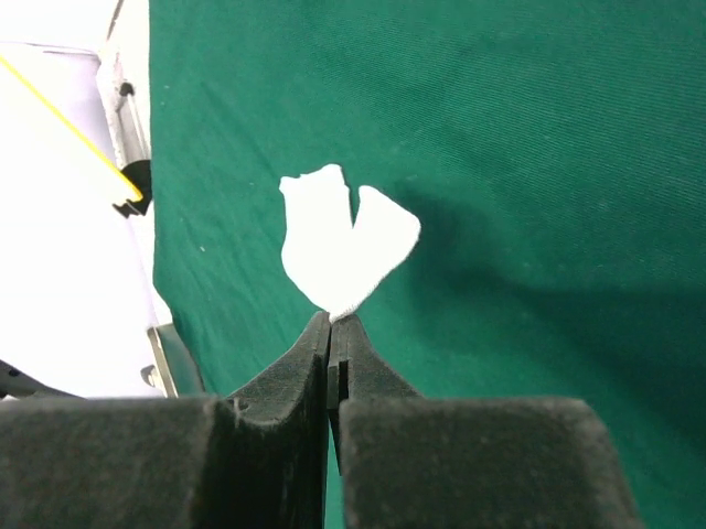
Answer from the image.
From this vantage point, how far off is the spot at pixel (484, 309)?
Its depth is about 15.2 cm.
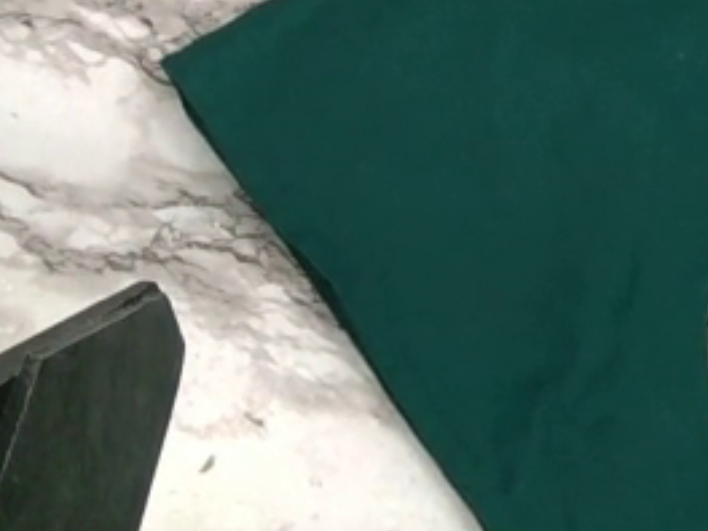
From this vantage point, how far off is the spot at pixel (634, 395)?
Its depth is about 36.6 cm.
